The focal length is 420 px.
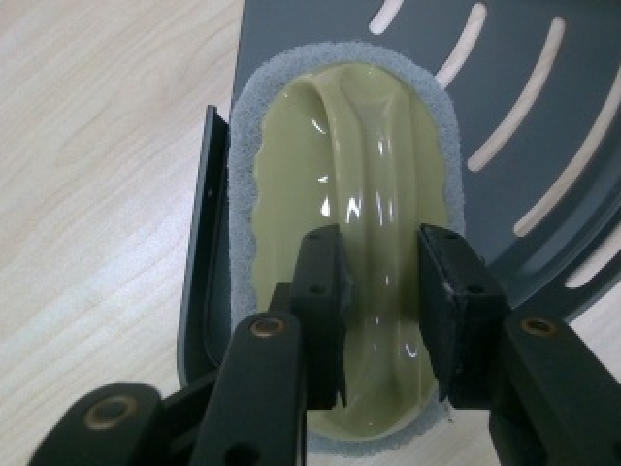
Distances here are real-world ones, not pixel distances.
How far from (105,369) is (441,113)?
0.628ft

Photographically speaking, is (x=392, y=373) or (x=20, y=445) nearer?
(x=392, y=373)

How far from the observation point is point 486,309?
0.242 feet

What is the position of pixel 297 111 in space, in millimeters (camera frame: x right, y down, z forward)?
(-3, -35, 121)

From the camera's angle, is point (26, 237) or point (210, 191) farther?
point (26, 237)

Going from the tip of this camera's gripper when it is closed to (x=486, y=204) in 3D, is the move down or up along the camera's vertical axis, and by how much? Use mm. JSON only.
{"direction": "up", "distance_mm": 22}

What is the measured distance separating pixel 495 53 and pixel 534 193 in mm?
71

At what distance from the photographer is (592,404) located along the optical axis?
52 millimetres

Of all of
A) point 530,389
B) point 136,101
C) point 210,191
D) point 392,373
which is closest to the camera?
point 530,389

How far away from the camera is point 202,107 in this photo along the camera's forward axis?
201 mm

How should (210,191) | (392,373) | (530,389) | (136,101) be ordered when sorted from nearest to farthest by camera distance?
(530,389) < (392,373) < (210,191) < (136,101)

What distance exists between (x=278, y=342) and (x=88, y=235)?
0.559 ft

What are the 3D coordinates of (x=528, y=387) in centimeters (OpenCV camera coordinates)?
(3.2, 2.3, 5.9)

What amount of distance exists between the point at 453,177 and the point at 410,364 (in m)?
0.06

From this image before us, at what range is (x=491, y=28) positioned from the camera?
19.8 centimetres

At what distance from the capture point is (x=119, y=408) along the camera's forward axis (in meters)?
0.06

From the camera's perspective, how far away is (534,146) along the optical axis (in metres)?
0.20

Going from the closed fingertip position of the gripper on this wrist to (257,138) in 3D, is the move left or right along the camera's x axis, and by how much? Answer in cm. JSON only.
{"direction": "left", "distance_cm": 3.4}

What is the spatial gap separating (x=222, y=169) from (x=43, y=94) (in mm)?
89

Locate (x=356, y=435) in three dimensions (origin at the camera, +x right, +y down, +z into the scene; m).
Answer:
(0.012, 0.054, 0.110)

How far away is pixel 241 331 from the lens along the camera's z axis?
7.1 cm

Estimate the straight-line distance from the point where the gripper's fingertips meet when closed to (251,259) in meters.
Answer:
0.04

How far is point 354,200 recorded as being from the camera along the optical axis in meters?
0.10

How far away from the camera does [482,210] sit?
20.4 cm

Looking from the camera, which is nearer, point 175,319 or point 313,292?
point 313,292

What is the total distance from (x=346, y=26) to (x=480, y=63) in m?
0.07

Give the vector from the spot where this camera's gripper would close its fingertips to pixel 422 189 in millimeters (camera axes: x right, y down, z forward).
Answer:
(14, -20, 6)
